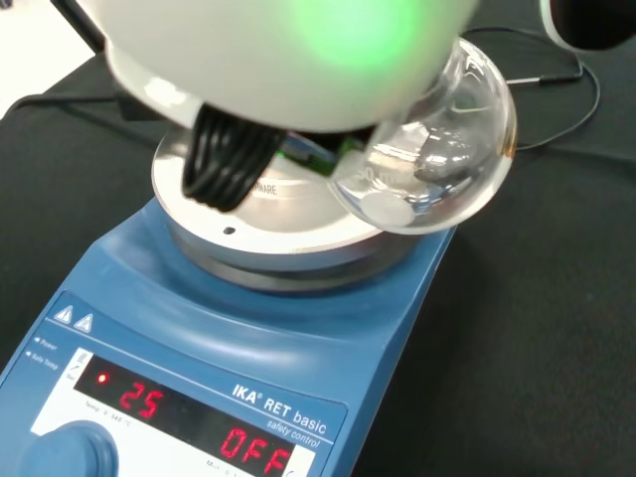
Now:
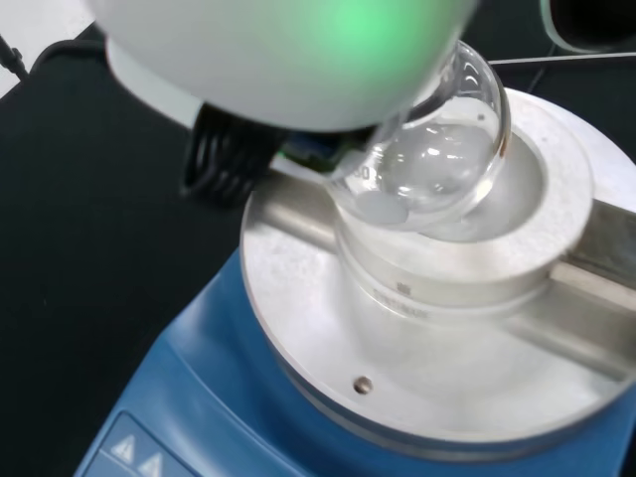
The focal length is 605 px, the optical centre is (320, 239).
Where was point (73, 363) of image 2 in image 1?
[27, 305]
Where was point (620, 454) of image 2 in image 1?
[416, 289]
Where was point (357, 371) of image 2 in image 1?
[226, 225]
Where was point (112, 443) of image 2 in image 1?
[55, 312]
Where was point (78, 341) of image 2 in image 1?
[32, 291]
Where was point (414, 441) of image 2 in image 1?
[265, 266]
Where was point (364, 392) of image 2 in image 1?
[230, 234]
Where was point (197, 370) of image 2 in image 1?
[121, 260]
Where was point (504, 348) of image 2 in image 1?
[324, 206]
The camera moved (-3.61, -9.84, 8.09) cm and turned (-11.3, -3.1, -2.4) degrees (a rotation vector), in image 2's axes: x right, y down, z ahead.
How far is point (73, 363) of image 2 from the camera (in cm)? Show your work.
Same point in image 1: (27, 305)
Lens distortion: small
Without the rotation = (27, 305) rotated by (11.3, 3.1, 2.4) degrees = (67, 174)
Disparity in y = 174 - 363 = -189 px
Pixels from centre = 174 - 239 = -65 px
Depth = (focal length * move down - pixels from centre * move ahead) / disparity = (605 * (-9.84) - (-65) * 8.09) / (-189) = (-5953.2 - (-525.85)) / (-189) = -5427.35 / (-189) = 28.7 cm
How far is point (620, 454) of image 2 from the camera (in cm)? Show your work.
Same point in image 1: (416, 289)
Lens distortion: small
Without the rotation = (416, 289) rotated by (11.3, 3.1, 2.4) degrees = (451, 174)
Disparity in y = 174 - 454 = -280 px
Pixels from centre = 174 - 239 = -65 px
Depth = (focal length * move down - pixels from centre * move ahead) / disparity = (605 * (-9.84) - (-65) * 8.09) / (-280) = (-5953.2 - (-525.85)) / (-280) = -5427.35 / (-280) = 19.4 cm
